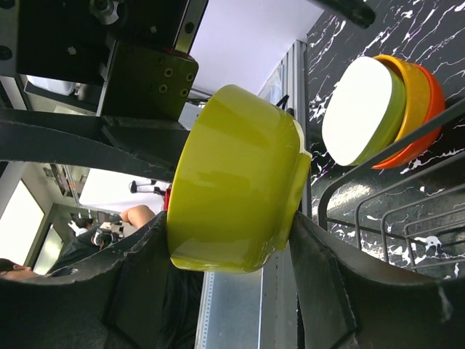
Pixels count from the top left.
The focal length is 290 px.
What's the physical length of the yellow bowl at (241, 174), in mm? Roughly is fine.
The length of the yellow bowl at (241, 174) is about 88mm.
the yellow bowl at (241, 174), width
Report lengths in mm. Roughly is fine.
The breadth of the yellow bowl at (241, 174) is about 58mm.
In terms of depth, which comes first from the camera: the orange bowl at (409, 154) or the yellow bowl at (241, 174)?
Between the orange bowl at (409, 154) and the yellow bowl at (241, 174), the lens is nearest to the yellow bowl.
